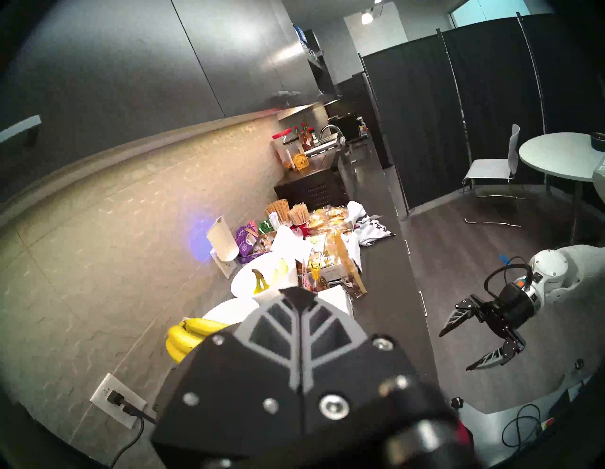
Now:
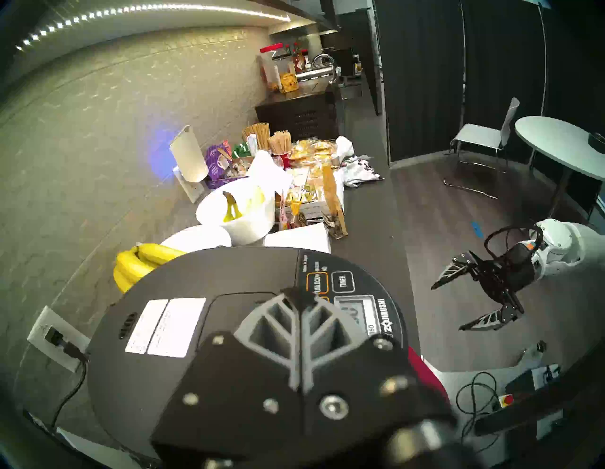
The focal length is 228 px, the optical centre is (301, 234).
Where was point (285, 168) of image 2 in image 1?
[304, 237]
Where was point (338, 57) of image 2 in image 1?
[342, 124]
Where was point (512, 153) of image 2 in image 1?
[527, 177]
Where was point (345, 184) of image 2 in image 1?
[360, 244]
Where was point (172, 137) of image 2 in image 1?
[208, 227]
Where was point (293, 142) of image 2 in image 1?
[310, 212]
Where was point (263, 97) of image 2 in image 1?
[280, 177]
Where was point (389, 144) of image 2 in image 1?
[403, 193]
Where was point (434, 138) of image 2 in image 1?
[448, 178]
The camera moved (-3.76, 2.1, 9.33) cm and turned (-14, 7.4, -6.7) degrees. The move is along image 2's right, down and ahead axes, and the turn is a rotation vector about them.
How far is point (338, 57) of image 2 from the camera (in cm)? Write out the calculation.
Match in image 1: (342, 124)
Lens distortion: too large to triangulate
Estimated depth ~ 283.9 cm
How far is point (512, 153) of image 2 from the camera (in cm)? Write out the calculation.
Match in image 1: (527, 177)
Lens distortion: too large to triangulate
Estimated depth ~ 229.4 cm
